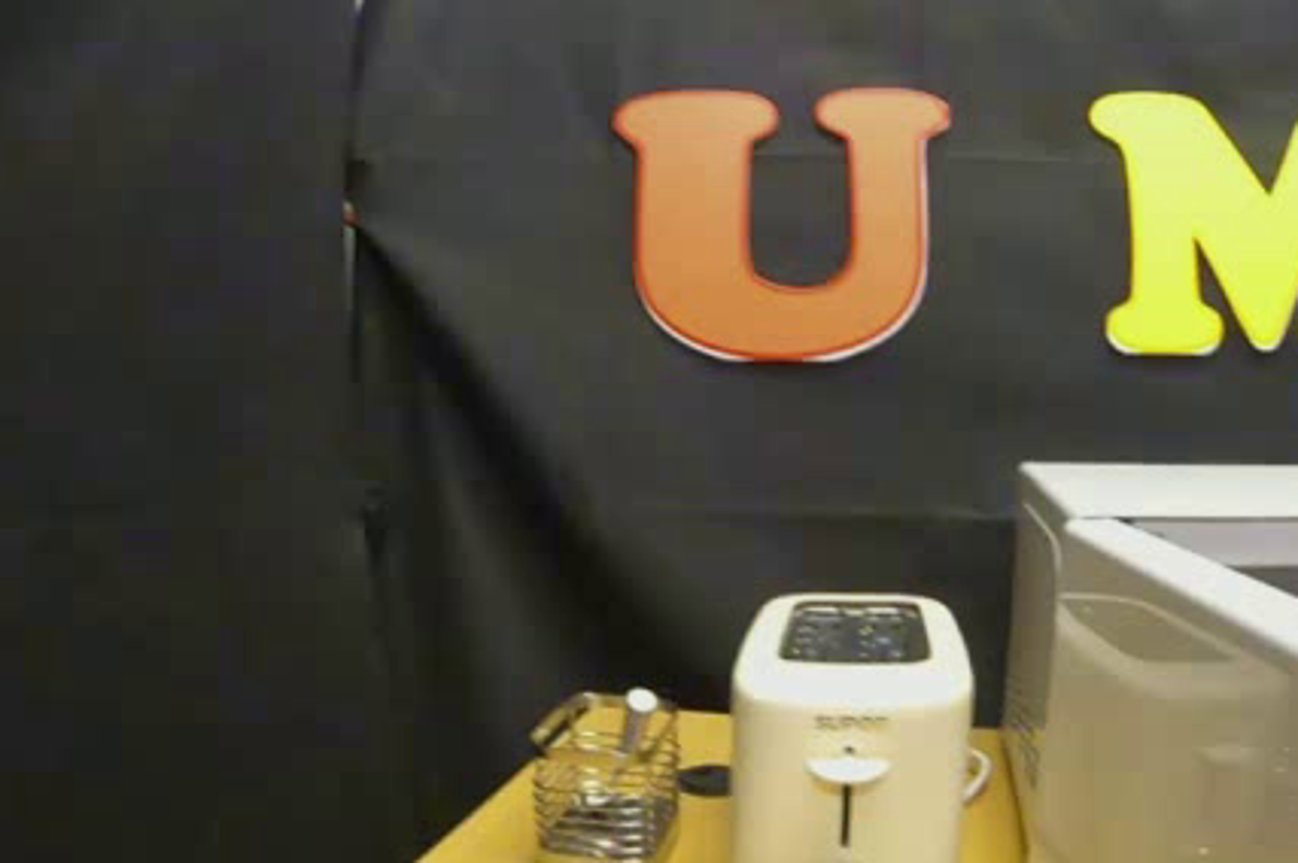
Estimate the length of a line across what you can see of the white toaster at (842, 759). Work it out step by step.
True size ≈ 12.0 cm
Opposite edges: (735, 762), (975, 756)
Size in the image = sqrt((975 - 735)^2 + (762 - 756)^2) = 240 px
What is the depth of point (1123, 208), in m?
0.82
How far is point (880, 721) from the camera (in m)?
0.45
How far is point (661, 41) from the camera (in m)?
0.86
